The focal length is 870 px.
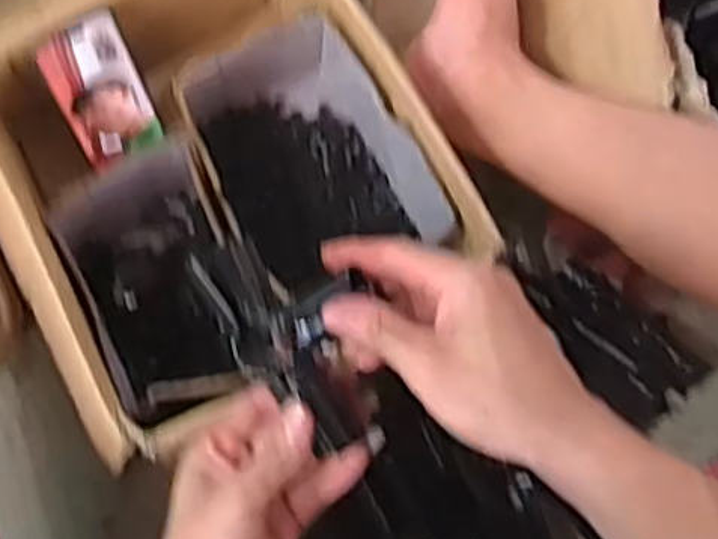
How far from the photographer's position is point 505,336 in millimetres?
432

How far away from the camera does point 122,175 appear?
0.671 m

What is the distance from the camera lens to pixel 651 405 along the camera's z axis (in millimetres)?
744

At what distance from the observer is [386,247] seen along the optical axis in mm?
469

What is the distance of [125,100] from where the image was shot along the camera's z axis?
690 mm

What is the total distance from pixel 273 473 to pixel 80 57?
1.192 ft

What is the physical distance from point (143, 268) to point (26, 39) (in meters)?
0.210

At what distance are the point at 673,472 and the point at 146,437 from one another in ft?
1.026

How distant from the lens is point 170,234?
2.397ft

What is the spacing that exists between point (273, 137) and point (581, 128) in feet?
0.833

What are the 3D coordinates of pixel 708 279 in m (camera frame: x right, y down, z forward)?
(0.220, 0.003, 0.612)

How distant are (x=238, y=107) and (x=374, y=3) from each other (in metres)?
0.152

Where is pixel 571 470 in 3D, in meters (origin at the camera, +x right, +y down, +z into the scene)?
(0.092, 0.088, 0.428)

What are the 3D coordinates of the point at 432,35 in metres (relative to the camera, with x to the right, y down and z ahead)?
(0.058, -0.189, 0.703)

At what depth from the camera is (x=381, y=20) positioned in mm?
767

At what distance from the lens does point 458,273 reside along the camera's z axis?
0.442 metres

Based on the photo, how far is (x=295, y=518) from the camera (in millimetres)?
507
